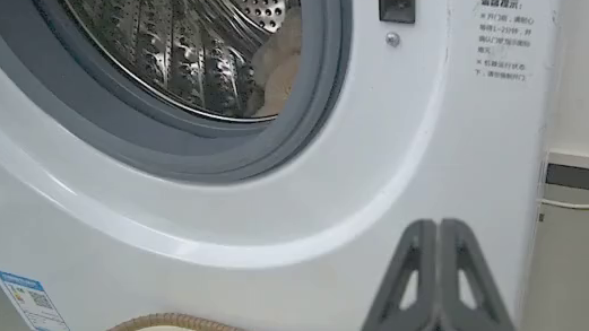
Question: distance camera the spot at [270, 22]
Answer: 78.7 centimeters

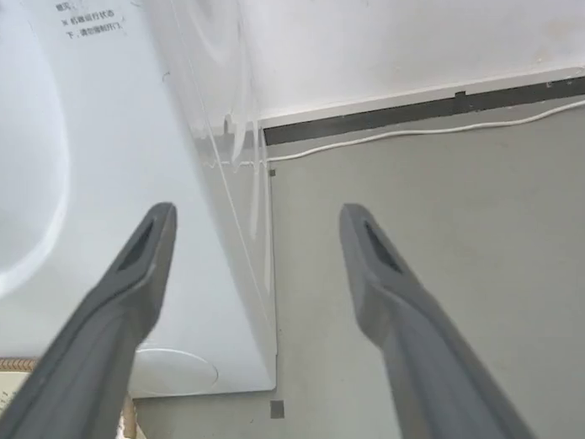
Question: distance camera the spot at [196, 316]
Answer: 37.3 centimeters

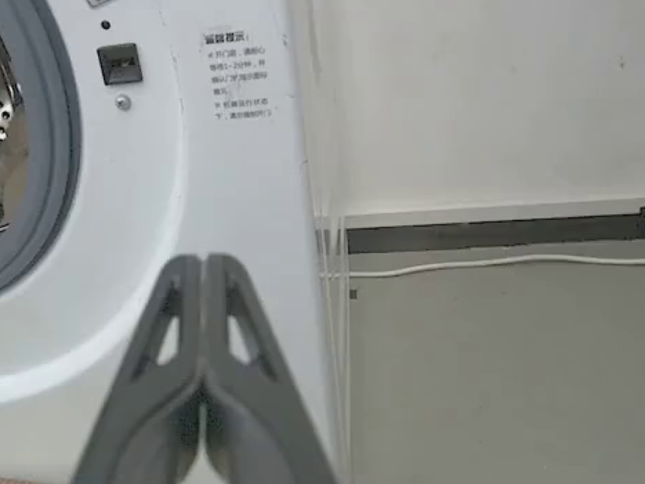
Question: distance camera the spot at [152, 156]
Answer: 38.6 centimeters

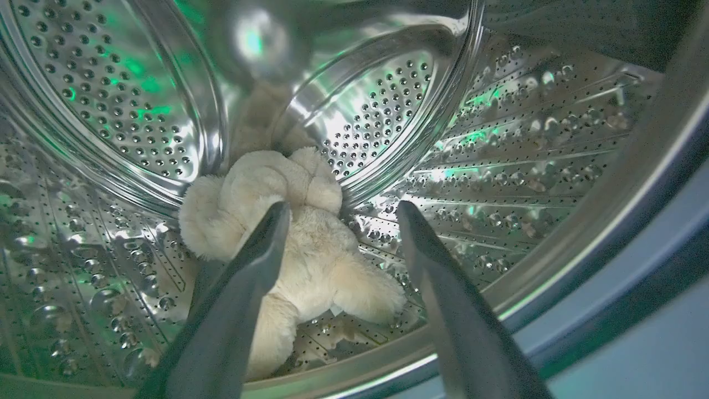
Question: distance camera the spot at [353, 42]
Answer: 31.3 centimeters

